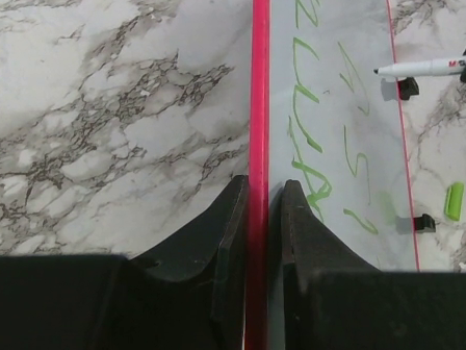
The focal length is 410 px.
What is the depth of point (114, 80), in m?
0.374
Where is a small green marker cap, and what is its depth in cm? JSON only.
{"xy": [457, 190], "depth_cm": 43.5}
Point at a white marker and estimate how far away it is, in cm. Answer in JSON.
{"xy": [438, 67], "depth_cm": 21.6}
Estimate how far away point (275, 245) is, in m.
0.126
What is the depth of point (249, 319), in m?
0.110
